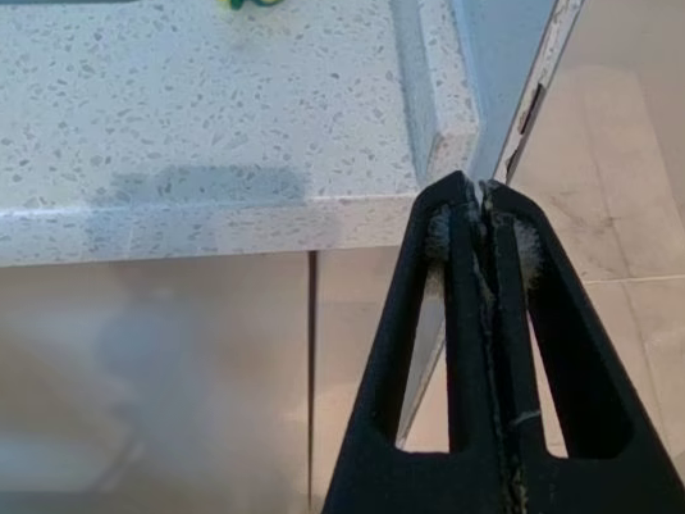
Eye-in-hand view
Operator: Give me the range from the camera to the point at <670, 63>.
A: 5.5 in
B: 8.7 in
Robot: B: 8.7 in
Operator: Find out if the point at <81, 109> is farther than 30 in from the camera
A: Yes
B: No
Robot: B: No
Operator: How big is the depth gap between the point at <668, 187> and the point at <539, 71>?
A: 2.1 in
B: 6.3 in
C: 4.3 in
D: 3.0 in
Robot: A: 2.1 in
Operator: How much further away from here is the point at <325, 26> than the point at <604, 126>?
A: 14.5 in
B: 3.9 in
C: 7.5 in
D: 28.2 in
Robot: B: 3.9 in
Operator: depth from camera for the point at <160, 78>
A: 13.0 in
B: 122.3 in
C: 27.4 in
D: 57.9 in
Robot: A: 13.0 in
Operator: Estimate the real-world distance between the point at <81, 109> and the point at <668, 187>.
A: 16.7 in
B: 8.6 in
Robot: B: 8.6 in
